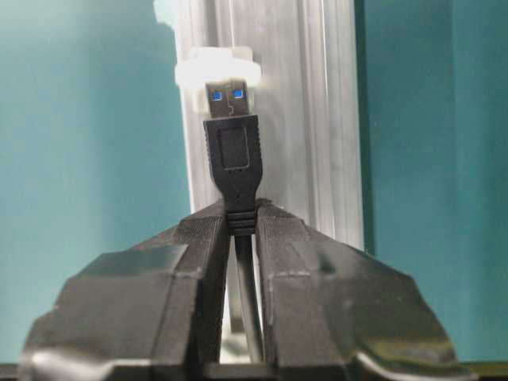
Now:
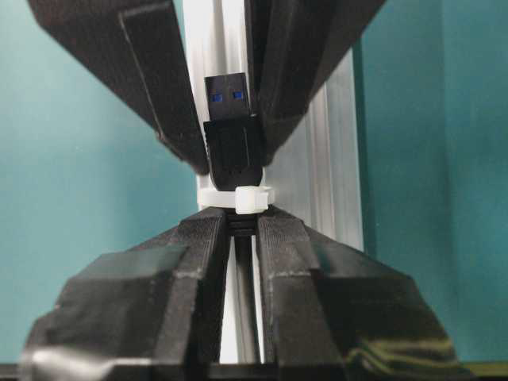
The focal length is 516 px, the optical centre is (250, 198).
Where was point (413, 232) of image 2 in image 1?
[416, 137]
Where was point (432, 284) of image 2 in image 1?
[435, 192]
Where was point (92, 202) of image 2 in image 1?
[69, 105]
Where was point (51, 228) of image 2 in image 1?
[27, 133]
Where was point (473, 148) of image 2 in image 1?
[484, 44]
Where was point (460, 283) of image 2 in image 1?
[465, 191]
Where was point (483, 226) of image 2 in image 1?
[491, 130]
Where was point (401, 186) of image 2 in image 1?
[404, 86]
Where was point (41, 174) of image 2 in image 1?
[13, 74]
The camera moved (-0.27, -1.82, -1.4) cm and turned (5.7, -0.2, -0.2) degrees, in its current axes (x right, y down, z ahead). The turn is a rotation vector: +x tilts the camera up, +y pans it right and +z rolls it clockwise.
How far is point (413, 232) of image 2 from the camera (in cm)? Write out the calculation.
Match in image 1: (416, 137)
Lens distortion: small
Without the rotation = (416, 137) rotated by (-5.7, 0.2, 0.2) degrees = (417, 189)
Disparity in y = 189 - 232 = -43 px
Pixels from centre = 189 - 198 = -9 px
Depth = (focal length × move down - pixels from centre × move ahead) / disparity = (516 × (-1.82) - (-9) × (-1.4)) / (-43) = (-939.12 - 12.6) / (-43) = -951.72 / (-43) = 22.1 cm
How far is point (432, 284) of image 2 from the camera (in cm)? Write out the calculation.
Match in image 1: (435, 192)
Lens distortion: small
Without the rotation = (435, 192) rotated by (-5.7, 0.2, 0.2) degrees = (438, 244)
Disparity in y = 244 - 284 = -40 px
Pixels from centre = 244 - 198 = 46 px
Depth = (focal length × move down - pixels from centre × move ahead) / disparity = (516 × (-1.82) - 46 × (-1.4)) / (-40) = (-939.12 - (-64.4)) / (-40) = -874.72 / (-40) = 21.9 cm
